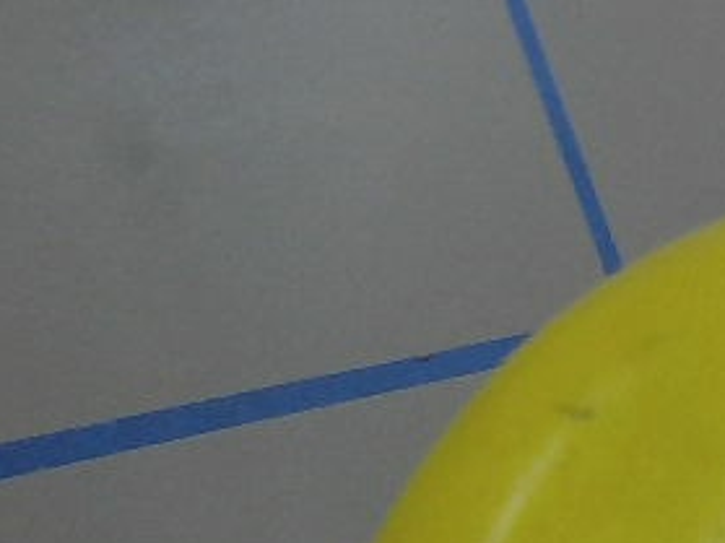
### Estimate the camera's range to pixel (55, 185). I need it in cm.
39.0 cm.

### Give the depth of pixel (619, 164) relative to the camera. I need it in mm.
462 mm.

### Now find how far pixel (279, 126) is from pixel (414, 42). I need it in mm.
66 mm.

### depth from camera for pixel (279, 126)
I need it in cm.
42.2 cm.

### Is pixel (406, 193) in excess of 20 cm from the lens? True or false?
True.

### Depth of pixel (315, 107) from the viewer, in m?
0.429 m.

